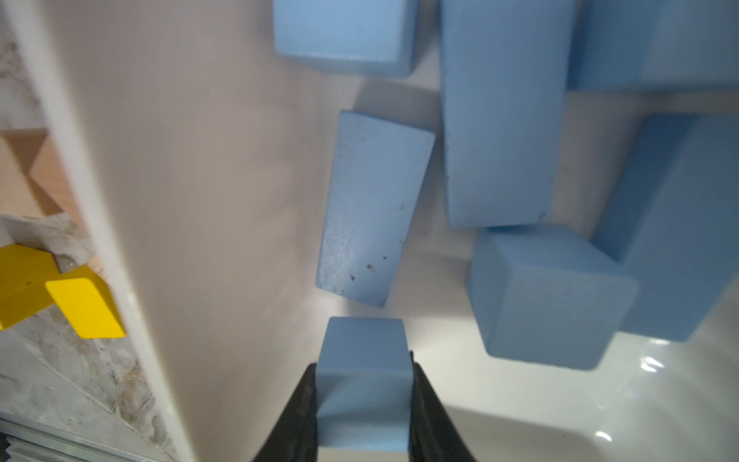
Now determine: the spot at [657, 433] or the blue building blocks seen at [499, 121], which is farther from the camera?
The spot at [657, 433].
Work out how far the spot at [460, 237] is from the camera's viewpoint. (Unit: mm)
97 mm.
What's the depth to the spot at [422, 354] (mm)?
122 mm.
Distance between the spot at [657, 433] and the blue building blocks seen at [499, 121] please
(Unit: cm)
13.0 cm.
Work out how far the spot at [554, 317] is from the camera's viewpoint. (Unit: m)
0.069 m.
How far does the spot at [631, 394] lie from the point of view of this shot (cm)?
10.6 cm.
